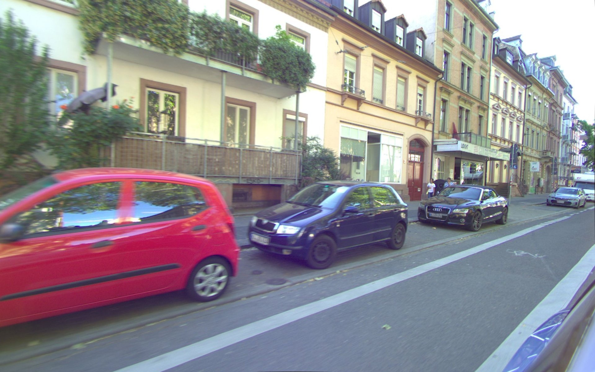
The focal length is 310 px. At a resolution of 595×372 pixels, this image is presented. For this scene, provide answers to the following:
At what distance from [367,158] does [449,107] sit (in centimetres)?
1023

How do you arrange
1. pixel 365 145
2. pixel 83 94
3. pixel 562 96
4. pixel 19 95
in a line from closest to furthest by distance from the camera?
pixel 19 95
pixel 83 94
pixel 365 145
pixel 562 96

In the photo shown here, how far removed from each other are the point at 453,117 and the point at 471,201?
15.1 meters

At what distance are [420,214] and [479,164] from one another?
2138cm

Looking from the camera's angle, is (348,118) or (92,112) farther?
(348,118)

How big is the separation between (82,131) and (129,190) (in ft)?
15.5

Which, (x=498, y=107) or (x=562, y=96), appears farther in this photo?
(x=562, y=96)

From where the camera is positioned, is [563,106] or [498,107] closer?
[498,107]

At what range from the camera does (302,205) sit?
5704 millimetres

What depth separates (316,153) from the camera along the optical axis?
1364cm

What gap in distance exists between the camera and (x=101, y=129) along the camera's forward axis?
6729 mm

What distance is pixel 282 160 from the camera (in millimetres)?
10602

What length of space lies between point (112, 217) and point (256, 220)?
2.78 meters

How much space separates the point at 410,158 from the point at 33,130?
1818 centimetres

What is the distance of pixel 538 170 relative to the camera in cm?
3875

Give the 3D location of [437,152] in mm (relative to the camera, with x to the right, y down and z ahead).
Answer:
(10144, -1999, 21724)

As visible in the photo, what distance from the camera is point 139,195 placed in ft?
12.0

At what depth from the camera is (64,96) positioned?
799cm

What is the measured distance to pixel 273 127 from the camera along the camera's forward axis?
12140mm

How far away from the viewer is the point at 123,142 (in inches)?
293

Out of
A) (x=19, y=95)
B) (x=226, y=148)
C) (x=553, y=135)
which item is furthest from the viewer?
(x=553, y=135)

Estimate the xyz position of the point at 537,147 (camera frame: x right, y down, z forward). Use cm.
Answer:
(2939, -405, 3710)

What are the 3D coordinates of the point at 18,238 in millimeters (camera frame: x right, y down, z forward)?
(-2382, 468, 2662)
